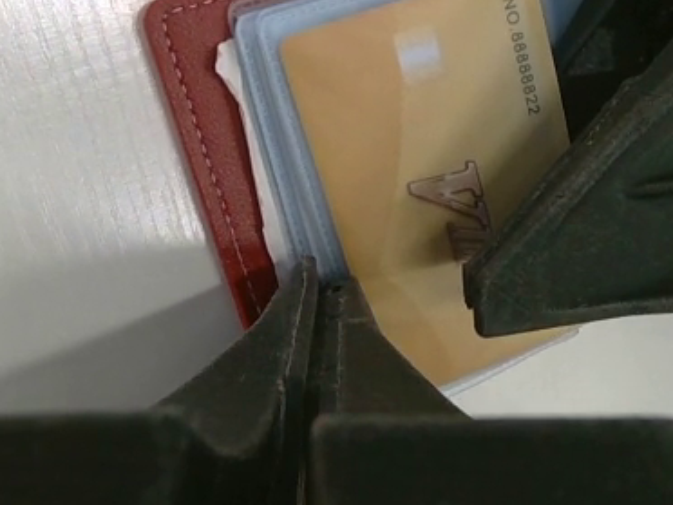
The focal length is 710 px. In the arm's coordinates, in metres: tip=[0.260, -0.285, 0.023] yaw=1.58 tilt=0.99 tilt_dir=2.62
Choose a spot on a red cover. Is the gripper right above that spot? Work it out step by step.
Red cover: at (187, 24)
Spot straight below the gripper: (311, 287)
Gap right in the picture ≈ -0.030 m
Gap up in the picture ≈ 0.053 m
Picture right, in the arm's axes = (cos(yaw), sin(yaw)) = (cos(1.58), sin(1.58)) = (-0.009, 1.000)
Picture up, in the arm's axes = (-sin(yaw), cos(yaw)) = (-1.000, -0.009)
Move = gap right × picture right + gap up × picture up = -0.030 × (-0.009, 1.000) + 0.053 × (-1.000, -0.009) = (-0.053, -0.030) m
Goal = tip + move = (0.260, -0.285) + (-0.053, -0.030) = (0.207, -0.315) m
Length of the move = √((-0.053)² + (-0.030)²) = 0.061 m
Lined up (within 0.02 m)? 0.061 ≥ 0.02, so no
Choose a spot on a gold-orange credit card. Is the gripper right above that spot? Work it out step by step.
Gold-orange credit card: at (427, 91)
Spot straight below the gripper: (311, 287)
Gap right in the picture ≈ 0.011 m
Gap up in the picture ≈ 0.041 m
Picture right, in the arm's axes = (cos(yaw), sin(yaw)) = (cos(1.58), sin(1.58)) = (-0.009, 1.000)
Picture up, in the arm's axes = (-sin(yaw), cos(yaw)) = (-1.000, -0.009)
Move = gap right × picture right + gap up × picture up = 0.011 × (-0.009, 1.000) + 0.041 × (-1.000, -0.009) = (-0.041, 0.011) m
Goal = tip + move = (0.260, -0.285) + (-0.041, 0.011) = (0.219, -0.274) m
Length of the move = √((-0.041)² + 0.011²) = 0.042 m
Lined up (within 0.02 m)? 0.042 ≥ 0.02, so no
